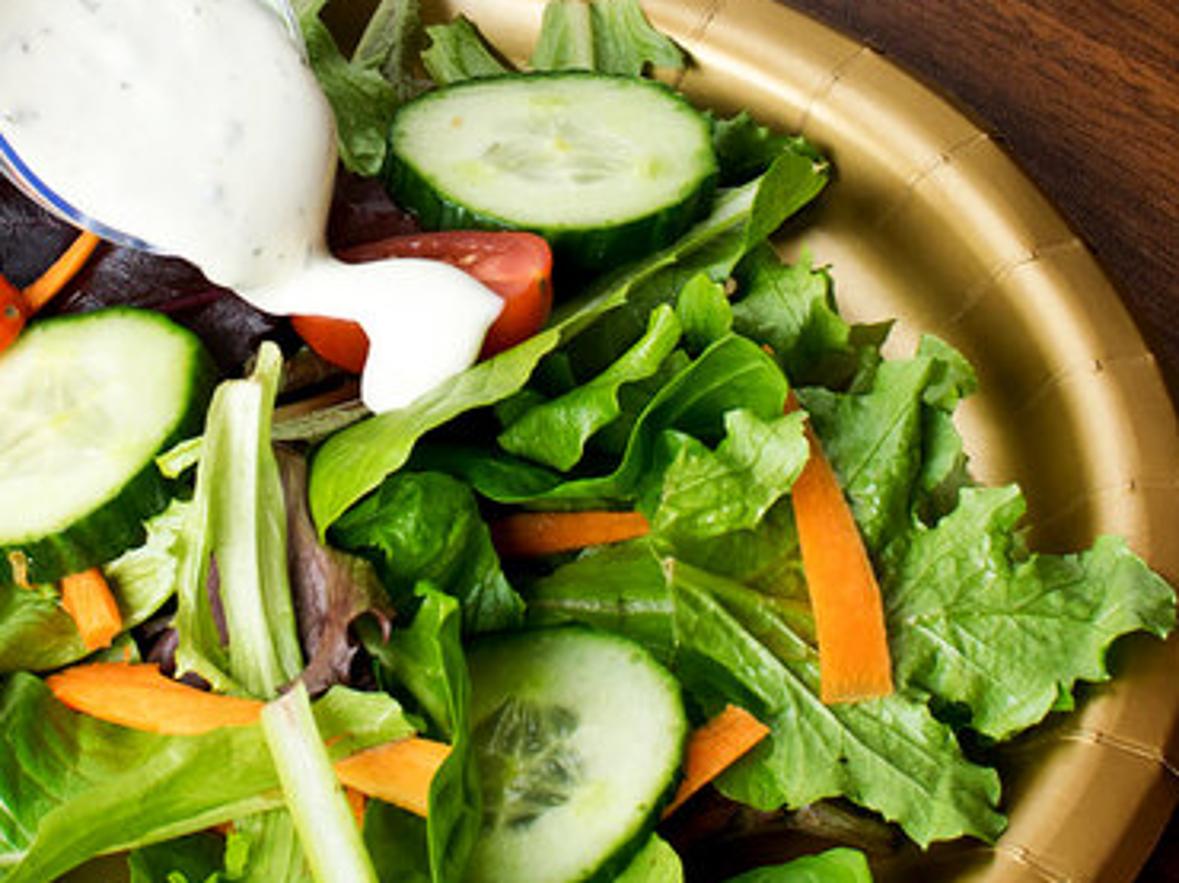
Measure how far the shredded carrot seen at x=221, y=712 and the green lettuce seen at x=78, y=801 are from each other. (Unit: mm) No need to be exact. Reply in plain English.

approx 26 millimeters

Distance from the cherry tomato half seen at x=466, y=253 to the mixed green salad seen at x=399, y=581 in mm? No need to be exact. Reply in plain English.

Around 47 millimeters.

is the green lettuce seen at x=78, y=801 closer than 300 millimeters to the camera
True or false?

false

Along the viewing direction, how far away is the mixed green salad seen at x=399, y=581 in mm? No need to be exact. Reply in plain English.

The depth is 444 millimeters.

Tell me how far into the scene the cucumber slice seen at x=556, y=160 sits, measured from the camera. (Unit: mm) No need to be exact. Reply in plain English.

Somewhere near 477 millimeters.

Kindly provide the distance between the cucumber slice seen at x=556, y=160 and point x=231, y=7. (Unit: mm) No need to be exact. Reply in plain English.

Approximately 50 millimeters.

camera to the cherry tomato half seen at x=466, y=253 distance pls
(Unit: mm) No need to be exact. Reply in plain English.

Its depth is about 466 millimeters.

Tell me if the shredded carrot seen at x=221, y=712 is nearer to the camera than 700 millimeters. True or false?

true

